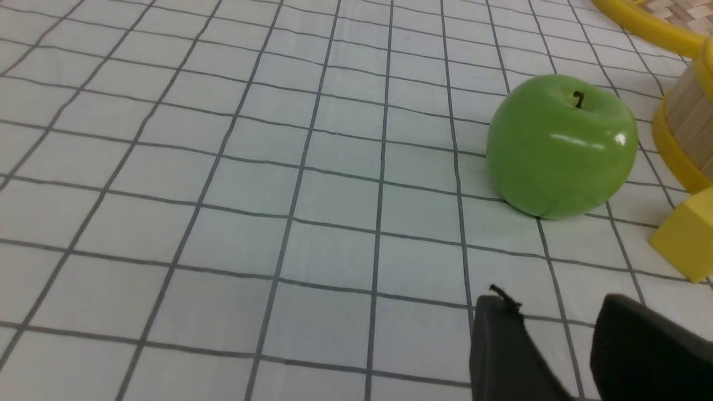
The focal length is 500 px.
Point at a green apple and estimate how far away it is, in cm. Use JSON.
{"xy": [563, 140], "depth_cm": 25.9}
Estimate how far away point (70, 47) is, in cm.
35.1
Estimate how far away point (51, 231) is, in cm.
24.1
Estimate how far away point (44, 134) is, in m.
0.287
